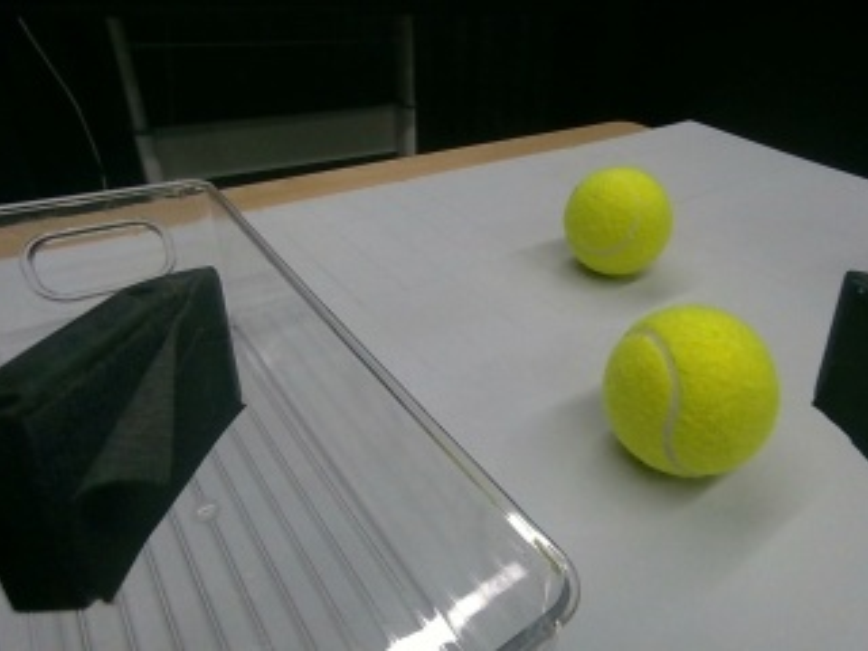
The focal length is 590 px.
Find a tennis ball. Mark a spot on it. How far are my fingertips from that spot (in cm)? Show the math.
Where the fingertips would meet: pixel (525, 300), depth ≈ 10.8 cm
Tennis ball: pixel (687, 375), depth ≈ 20.5 cm
Ahead = object depth − fingertip depth = 20.5 − 10.8 = 9.7 cm
Right of the fingertips ≈ 6.1 cm
Down from the fingertips ≈ 2.2 cm
Distance = √(ahead² + right² + down²) = √(9.7² + 6.1² + 2.2²) = 11.7 cm
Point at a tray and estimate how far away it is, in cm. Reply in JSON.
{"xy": [340, 541], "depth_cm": 20.1}
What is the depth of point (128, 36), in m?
1.336
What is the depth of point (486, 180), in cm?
50.6
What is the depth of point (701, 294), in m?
0.367
